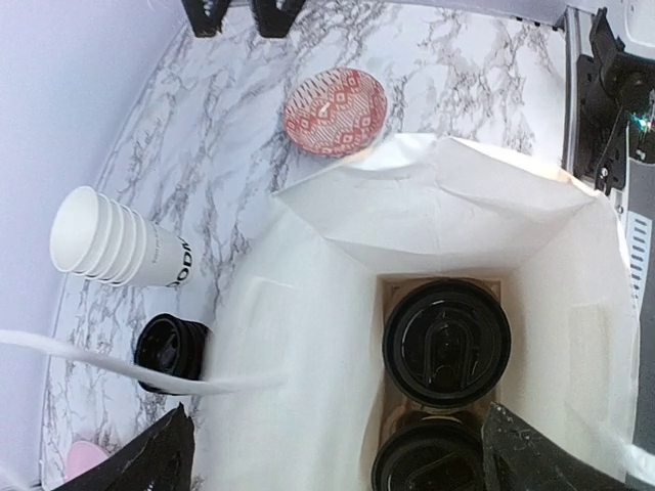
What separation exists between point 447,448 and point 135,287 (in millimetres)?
456

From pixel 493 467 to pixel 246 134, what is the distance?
464 millimetres

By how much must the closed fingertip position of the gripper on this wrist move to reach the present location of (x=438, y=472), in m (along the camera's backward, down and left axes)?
(-0.096, 0.092, -0.068)

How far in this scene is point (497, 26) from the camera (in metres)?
0.383

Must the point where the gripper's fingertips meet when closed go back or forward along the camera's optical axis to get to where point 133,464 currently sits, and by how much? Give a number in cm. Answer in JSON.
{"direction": "back", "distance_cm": 3.3}

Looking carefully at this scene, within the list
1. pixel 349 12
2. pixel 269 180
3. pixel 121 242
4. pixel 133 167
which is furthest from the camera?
pixel 133 167

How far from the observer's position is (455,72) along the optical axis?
385mm

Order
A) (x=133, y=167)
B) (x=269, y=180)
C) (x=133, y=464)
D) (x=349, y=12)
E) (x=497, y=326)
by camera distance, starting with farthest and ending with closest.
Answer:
1. (x=133, y=167)
2. (x=349, y=12)
3. (x=269, y=180)
4. (x=497, y=326)
5. (x=133, y=464)

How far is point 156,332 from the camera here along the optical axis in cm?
35.7

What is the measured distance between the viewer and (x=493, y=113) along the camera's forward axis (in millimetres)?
362

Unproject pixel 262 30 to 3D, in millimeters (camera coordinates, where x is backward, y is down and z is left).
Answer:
(-138, -105, 34)

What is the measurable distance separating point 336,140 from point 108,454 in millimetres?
572

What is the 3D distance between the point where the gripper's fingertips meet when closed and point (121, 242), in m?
0.292

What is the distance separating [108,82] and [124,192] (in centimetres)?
22.9

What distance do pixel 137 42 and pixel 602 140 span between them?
78.5 centimetres

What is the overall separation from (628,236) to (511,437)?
369mm

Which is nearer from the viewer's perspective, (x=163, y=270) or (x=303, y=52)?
(x=163, y=270)

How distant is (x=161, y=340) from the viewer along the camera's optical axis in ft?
1.178

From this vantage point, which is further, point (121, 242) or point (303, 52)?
point (303, 52)

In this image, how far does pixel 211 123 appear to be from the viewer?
47.3cm

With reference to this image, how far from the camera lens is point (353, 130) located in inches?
15.47

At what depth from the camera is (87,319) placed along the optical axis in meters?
0.474

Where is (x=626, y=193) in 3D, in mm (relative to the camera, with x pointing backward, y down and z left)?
(-300, -69, -343)

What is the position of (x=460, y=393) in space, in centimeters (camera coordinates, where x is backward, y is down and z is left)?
(-20.1, 9.1, -8.1)

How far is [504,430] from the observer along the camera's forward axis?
0.257ft

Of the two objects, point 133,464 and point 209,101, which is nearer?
point 133,464

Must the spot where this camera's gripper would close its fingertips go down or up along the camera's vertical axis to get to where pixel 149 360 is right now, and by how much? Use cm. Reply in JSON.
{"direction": "down", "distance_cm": 7.1}
